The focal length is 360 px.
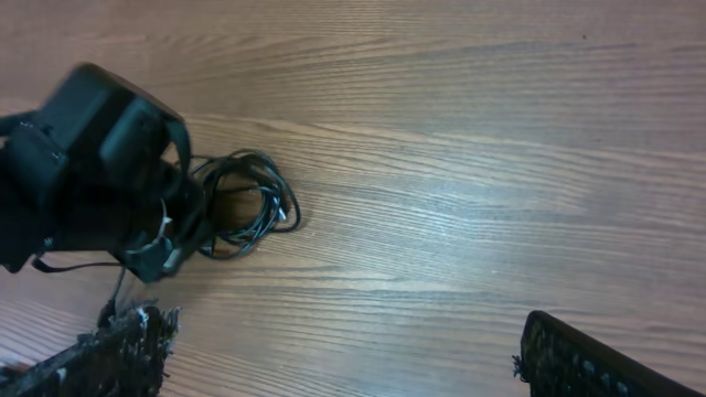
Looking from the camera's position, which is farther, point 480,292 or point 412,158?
point 412,158

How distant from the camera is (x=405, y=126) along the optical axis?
411mm

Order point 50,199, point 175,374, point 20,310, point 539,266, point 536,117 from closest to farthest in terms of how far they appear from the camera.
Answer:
point 50,199 < point 539,266 < point 536,117 < point 175,374 < point 20,310

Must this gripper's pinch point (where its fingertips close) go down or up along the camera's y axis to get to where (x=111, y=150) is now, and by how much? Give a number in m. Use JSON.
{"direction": "up", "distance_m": 0.064}

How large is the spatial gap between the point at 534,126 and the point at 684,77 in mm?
147

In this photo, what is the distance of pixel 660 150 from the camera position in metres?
0.346

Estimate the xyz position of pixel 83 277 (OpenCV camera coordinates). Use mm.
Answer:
(-355, 107, 471)

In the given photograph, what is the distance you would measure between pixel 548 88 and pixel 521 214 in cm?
14.1

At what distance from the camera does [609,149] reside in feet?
1.171

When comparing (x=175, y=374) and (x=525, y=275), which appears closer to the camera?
(x=525, y=275)

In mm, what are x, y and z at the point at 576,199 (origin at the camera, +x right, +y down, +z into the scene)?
(226, 2, 355)

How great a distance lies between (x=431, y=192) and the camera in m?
0.389

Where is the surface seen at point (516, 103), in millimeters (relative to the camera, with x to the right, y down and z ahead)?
(182, -102, 388)

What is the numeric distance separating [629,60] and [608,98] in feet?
0.157

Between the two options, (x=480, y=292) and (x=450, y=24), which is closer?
(x=480, y=292)

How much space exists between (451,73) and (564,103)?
123 millimetres

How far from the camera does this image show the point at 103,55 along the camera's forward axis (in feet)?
1.790

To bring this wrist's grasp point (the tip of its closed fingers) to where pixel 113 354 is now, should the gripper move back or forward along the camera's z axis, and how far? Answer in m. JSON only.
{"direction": "back", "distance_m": 0.024}

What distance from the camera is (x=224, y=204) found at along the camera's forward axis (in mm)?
444

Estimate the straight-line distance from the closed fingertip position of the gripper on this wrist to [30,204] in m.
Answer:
0.215

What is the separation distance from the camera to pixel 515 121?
38.4 cm

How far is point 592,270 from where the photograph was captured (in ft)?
1.111

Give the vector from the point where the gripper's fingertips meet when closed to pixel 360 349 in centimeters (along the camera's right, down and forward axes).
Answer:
(1.1, 12.4, 27.8)

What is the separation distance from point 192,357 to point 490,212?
14.69 inches

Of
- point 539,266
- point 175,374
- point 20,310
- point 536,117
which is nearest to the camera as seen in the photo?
point 539,266

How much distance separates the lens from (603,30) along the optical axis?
1.254ft

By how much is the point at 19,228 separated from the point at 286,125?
11.44 inches
